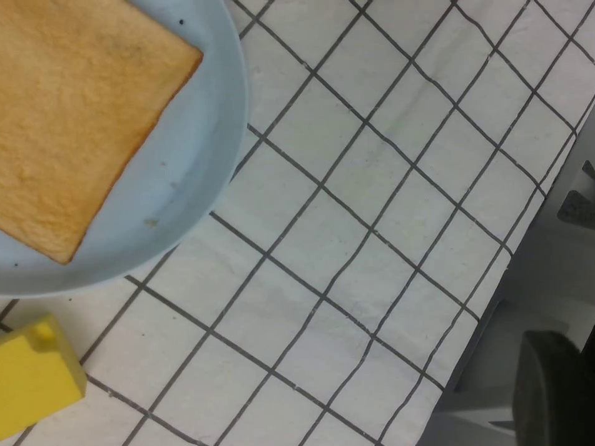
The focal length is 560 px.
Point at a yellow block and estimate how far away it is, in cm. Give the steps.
Position in the image: (21, 374)
Edges: (2, 337), (44, 416)
Apparent size = √((44 - 2)² + (416 - 337)²) = 89 px
Actual size ≈ 3.9 cm
Depth = focal length · actual size / apparent size = 560 · 3.9 / 89 = 24.5 cm
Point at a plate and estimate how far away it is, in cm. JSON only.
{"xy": [177, 174], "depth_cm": 28.9}
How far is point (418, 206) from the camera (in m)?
0.344
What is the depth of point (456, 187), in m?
0.355
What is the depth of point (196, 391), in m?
0.293
